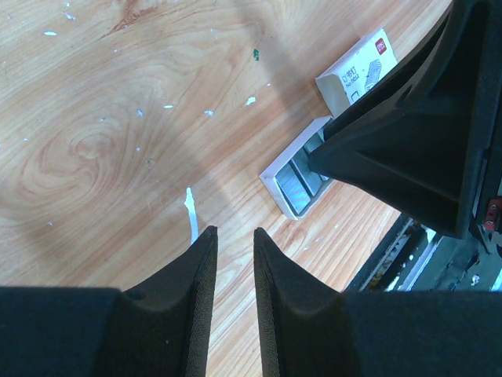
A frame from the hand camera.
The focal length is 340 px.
Question: What's the straight-line gap from fingertip to the small white box at <367, 62>? A rough figure will do.
Answer: 5 inches

